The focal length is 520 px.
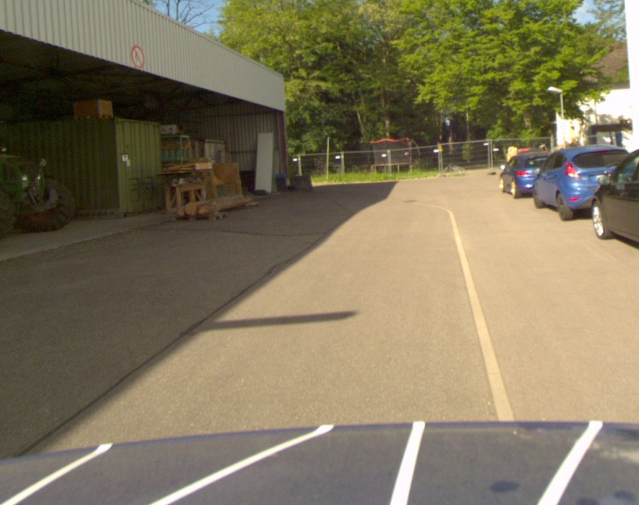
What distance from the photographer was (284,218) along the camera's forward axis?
1487cm

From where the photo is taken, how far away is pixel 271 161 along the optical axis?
84.5ft

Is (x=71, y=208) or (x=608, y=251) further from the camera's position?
(x=71, y=208)

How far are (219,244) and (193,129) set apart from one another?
1713cm

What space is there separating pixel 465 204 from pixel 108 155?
10.6m

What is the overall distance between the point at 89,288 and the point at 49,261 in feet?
9.96

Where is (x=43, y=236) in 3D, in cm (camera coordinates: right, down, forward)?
(-622, -52, 1388)

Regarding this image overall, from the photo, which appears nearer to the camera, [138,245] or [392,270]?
[392,270]

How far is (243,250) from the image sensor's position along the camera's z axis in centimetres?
1010

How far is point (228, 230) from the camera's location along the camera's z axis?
1303 cm

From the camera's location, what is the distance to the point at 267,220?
14638mm

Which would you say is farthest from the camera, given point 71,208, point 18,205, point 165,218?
point 165,218

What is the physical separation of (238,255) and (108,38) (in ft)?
20.9

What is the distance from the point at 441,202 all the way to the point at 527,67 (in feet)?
69.2

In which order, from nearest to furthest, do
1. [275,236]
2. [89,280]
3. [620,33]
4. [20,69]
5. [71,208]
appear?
[89,280], [275,236], [71,208], [20,69], [620,33]

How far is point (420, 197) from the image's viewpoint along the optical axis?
19.5m

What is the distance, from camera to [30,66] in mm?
18318

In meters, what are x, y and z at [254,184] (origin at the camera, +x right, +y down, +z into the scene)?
(-2.90, -3.41, 26.46)

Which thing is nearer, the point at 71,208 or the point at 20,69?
the point at 71,208

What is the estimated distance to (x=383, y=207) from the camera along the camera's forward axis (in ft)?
54.9

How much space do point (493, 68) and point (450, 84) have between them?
309 centimetres

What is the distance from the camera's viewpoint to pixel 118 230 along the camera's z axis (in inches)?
573

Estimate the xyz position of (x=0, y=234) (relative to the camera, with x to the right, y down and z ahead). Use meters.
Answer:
(-6.11, -0.50, 11.93)
